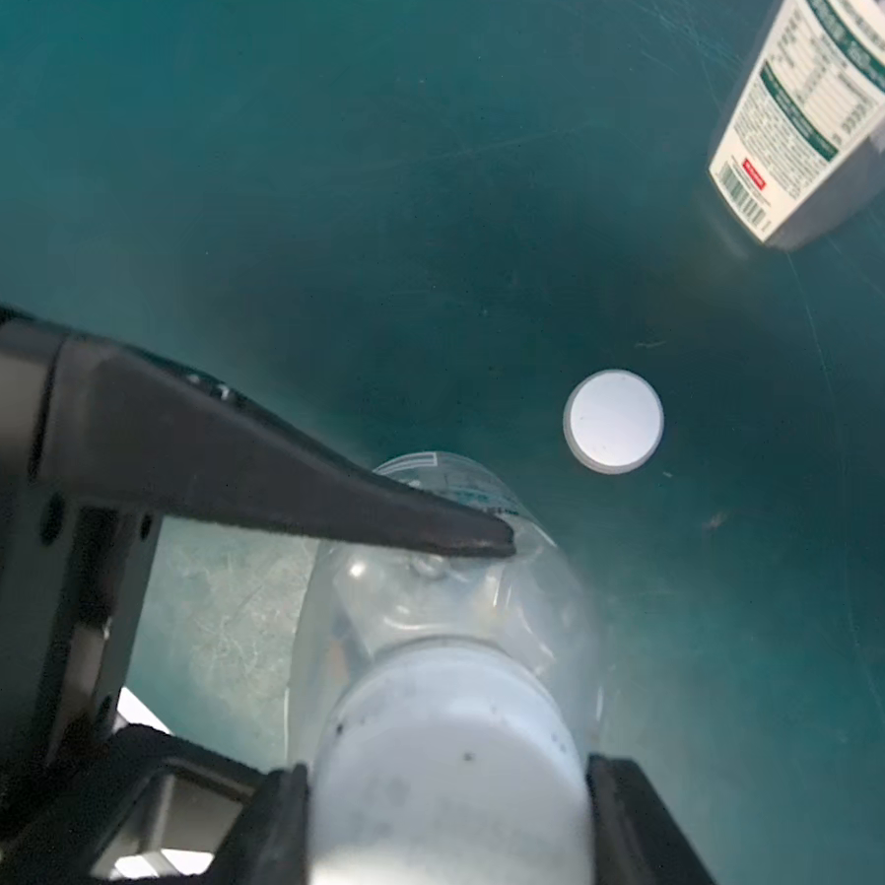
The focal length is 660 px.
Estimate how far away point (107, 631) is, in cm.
12.9
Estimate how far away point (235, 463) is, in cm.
10.2
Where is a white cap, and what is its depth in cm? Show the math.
Location: (448, 805)
Edge pixels: (308, 827), (590, 827)
Size in the image = 590 - 308 = 282 px
True size ~ 3.6 cm
Depth = focal length * true size / size in the image = 660 * 3.6 / 282 = 8.4 cm
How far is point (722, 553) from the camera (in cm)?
27.5
